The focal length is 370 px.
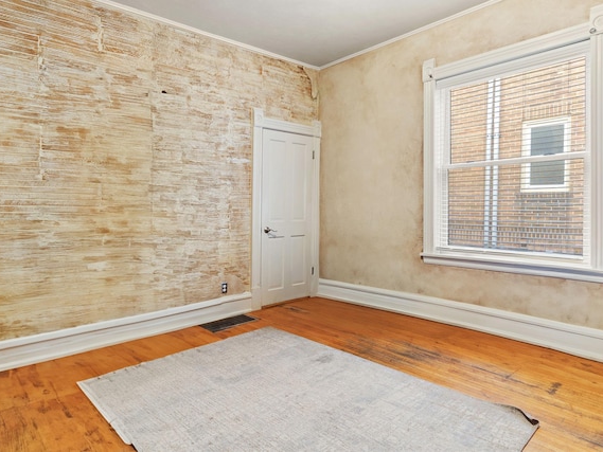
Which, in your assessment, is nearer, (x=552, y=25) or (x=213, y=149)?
(x=552, y=25)

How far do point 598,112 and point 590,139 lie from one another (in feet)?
0.65

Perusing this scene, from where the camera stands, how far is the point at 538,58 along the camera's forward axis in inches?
122

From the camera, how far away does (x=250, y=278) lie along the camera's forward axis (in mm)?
4348

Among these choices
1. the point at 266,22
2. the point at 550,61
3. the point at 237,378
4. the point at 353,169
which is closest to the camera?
the point at 237,378

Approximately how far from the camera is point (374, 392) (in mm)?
2348

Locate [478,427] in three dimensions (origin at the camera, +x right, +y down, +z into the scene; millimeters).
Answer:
(943, 1072, 1947)

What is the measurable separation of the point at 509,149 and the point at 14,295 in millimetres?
4305

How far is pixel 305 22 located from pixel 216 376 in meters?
3.33

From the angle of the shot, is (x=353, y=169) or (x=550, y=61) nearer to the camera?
(x=550, y=61)

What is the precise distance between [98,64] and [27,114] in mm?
729

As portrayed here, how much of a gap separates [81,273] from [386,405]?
266cm

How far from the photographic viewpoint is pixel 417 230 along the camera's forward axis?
3974 mm

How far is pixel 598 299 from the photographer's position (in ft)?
9.25

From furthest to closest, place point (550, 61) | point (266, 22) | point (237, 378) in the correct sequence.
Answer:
1. point (266, 22)
2. point (550, 61)
3. point (237, 378)

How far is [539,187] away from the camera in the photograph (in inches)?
124

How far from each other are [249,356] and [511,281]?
2387mm

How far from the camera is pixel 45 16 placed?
3.00 m

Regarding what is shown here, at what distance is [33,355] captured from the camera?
9.70ft

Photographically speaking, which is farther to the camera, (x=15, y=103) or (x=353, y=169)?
(x=353, y=169)

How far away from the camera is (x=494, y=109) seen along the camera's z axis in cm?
344

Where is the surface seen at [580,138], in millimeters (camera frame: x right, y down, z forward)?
(2244, -708, 2924)

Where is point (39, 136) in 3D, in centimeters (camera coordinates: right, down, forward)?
(-206, -71, 297)
